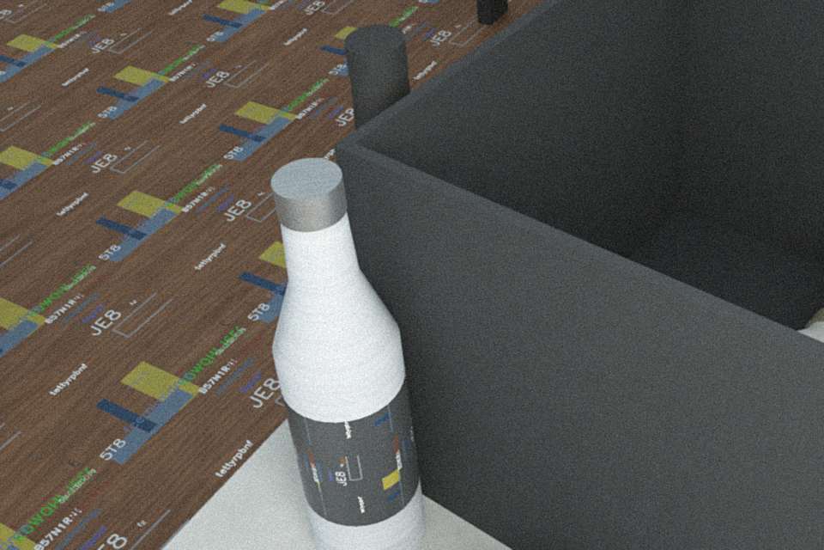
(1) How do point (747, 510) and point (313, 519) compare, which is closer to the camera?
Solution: point (747, 510)
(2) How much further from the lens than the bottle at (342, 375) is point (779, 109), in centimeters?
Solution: 19.3
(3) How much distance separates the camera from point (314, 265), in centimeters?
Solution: 53.5
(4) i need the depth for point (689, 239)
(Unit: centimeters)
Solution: 82.8
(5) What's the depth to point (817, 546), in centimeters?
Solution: 48.6
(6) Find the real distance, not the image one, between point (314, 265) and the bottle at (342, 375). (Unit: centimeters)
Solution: 5.6
